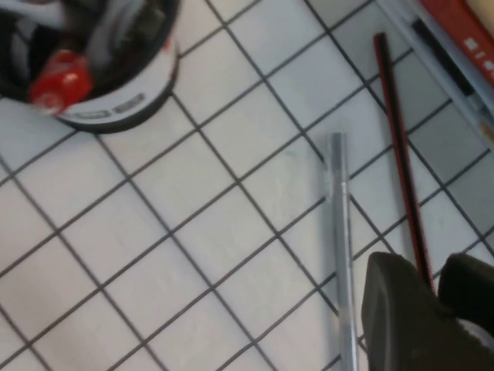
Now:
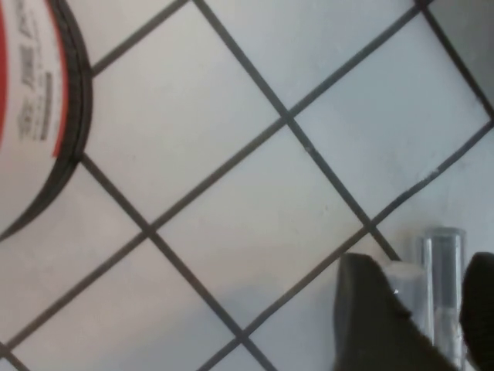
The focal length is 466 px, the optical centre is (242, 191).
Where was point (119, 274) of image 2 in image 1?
[182, 148]
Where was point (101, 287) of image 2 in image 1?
[173, 154]
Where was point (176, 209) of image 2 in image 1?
[209, 119]
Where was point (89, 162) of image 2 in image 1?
[171, 96]
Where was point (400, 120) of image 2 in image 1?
[314, 82]
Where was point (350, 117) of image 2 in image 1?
[290, 80]
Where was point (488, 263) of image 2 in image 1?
on the gripper
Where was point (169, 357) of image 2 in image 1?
[203, 190]
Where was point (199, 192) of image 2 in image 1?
[219, 112]
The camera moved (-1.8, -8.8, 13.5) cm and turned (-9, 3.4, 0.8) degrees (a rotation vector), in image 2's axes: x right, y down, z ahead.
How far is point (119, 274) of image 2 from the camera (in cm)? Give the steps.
Match in image 1: (182, 148)
Lens distortion: small
Corrected for the turn = (182, 148) rotated by (9, -3.4, -0.8) degrees = (150, 73)
Parallax in y = 73 - 274 = -201 px
Pixels from centre = 73 - 191 = -118 px
Depth = (focal length * move down - pixels from centre * move ahead) / parallax = (466 * (-8.8) - (-118) * 13.5) / (-201) = (-4100.8 - (-1593)) / (-201) = -2507.8 / (-201) = 12.5 cm
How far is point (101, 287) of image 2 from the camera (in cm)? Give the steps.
Match in image 1: (173, 154)
Lens distortion: small
Corrected for the turn = (173, 154) rotated by (9, -3.4, -0.8) degrees = (141, 79)
Parallax in y = 79 - 287 = -208 px
Pixels from centre = 79 - 191 = -112 px
Depth = (focal length * move down - pixels from centre * move ahead) / parallax = (466 * (-8.8) - (-112) * 13.5) / (-208) = (-4100.8 - (-1512)) / (-208) = -2588.8 / (-208) = 12.4 cm
